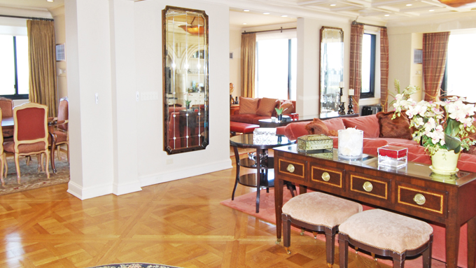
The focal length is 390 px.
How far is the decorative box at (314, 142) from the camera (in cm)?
325.2
